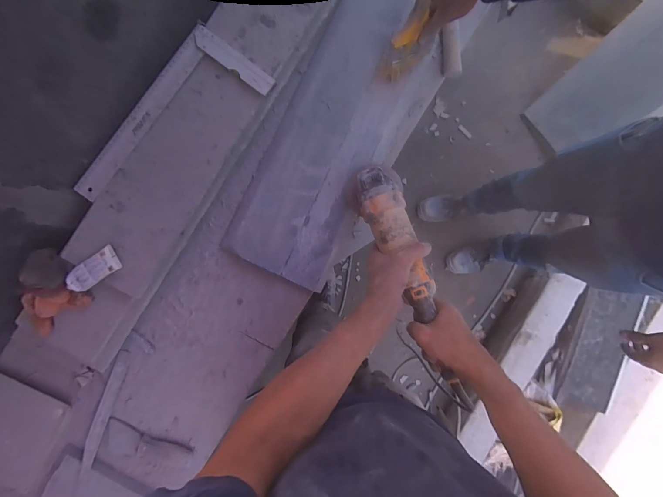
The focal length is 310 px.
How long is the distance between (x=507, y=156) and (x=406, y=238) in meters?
1.218

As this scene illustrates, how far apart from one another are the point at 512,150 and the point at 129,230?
152.3cm

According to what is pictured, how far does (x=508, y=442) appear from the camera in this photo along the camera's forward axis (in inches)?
14.21

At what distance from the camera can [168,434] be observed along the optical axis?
2.012 feet

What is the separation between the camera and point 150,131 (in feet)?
1.754

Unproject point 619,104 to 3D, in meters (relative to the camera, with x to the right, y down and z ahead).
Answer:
(1.096, -0.548, 1.190)

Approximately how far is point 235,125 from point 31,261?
40.0 centimetres

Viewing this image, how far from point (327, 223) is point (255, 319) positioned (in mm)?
238

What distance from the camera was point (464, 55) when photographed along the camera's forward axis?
1.405 meters

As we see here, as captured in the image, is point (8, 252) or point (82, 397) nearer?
point (8, 252)

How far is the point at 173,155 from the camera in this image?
538 millimetres

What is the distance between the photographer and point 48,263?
519 mm

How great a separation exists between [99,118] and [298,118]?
0.335 metres

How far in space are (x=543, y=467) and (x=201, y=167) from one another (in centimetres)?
62.4

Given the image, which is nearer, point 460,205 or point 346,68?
point 346,68

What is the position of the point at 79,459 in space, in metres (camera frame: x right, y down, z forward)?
(-0.483, 0.404, 0.599)

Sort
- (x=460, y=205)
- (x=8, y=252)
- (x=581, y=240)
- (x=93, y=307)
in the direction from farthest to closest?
(x=460, y=205), (x=581, y=240), (x=93, y=307), (x=8, y=252)

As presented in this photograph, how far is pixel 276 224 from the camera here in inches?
24.07

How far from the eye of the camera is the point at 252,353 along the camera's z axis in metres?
0.614

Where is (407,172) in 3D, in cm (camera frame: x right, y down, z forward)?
(34.2, -34.4, 141.7)

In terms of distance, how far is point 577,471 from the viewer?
317 millimetres

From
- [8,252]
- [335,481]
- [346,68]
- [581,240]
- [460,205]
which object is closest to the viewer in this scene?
[335,481]

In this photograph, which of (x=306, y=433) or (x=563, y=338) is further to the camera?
(x=563, y=338)
